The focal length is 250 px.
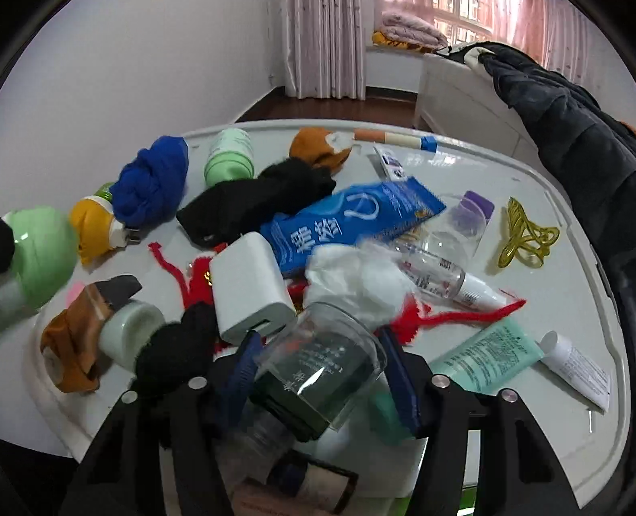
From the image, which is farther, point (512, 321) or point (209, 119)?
point (209, 119)

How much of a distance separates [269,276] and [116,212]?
0.175 meters

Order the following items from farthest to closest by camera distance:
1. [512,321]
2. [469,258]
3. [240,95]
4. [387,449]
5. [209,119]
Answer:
[240,95]
[209,119]
[469,258]
[512,321]
[387,449]

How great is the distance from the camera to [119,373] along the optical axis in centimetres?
11.4

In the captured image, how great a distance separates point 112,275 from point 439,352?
26.3 centimetres

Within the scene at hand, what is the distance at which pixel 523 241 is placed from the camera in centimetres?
16.0

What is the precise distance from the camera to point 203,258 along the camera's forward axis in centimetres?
15.9

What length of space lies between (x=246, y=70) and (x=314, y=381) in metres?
1.522

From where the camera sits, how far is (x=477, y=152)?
0.271 meters

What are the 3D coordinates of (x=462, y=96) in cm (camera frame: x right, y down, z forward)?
(47.7, -55.5, 59.3)

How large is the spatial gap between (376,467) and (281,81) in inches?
79.77

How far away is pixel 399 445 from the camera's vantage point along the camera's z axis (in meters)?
0.093

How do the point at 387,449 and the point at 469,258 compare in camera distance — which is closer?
the point at 387,449

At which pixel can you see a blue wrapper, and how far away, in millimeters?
(350, 225), 142 millimeters

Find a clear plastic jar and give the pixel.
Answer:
(322, 365)

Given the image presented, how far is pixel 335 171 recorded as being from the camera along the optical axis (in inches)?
8.91

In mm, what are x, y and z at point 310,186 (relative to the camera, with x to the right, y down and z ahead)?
(-5, -51, 169)

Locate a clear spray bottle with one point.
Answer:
(443, 277)

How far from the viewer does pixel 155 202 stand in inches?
7.28

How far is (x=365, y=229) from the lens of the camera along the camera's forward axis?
14.0 cm
